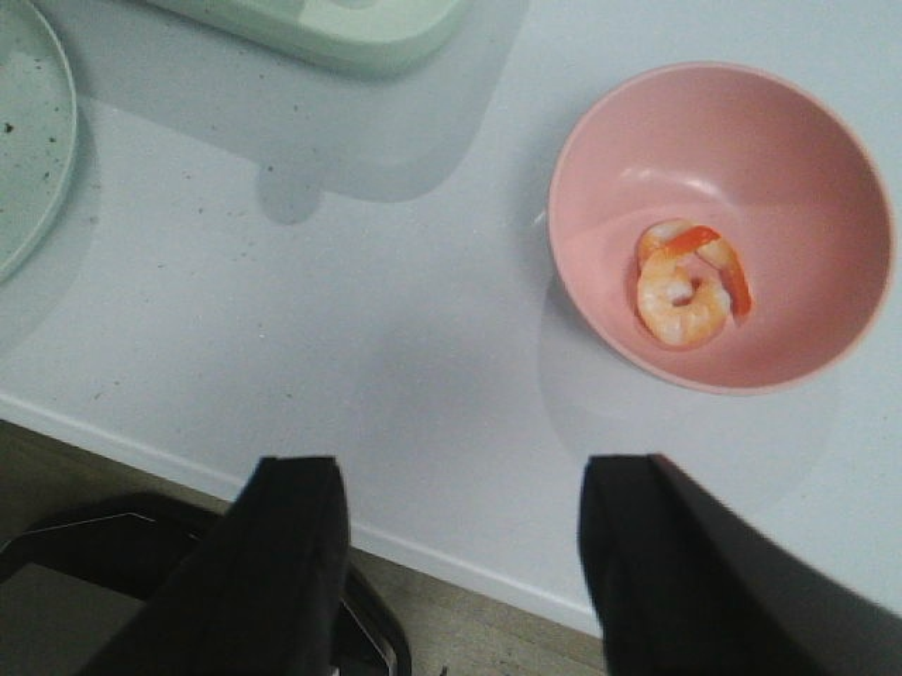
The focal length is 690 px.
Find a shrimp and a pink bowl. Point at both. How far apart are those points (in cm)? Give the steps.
Shrimp: at (684, 310), depth ≈ 30.1 cm
Pink bowl: at (722, 147), depth ≈ 30.6 cm
Gap in the image plane ≈ 7.4 cm
Depth gap = 30.6 - 30.1 = 0.5 cm
Total distance = sqrt(gap in the image plane^2 + depth gap^2) = sqrt(7.4^2 + 0.5^2) = 7.4 cm
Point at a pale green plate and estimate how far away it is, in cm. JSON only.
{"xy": [38, 116], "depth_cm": 31.8}
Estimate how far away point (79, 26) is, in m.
0.33
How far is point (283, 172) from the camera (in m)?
0.33
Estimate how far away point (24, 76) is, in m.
0.32
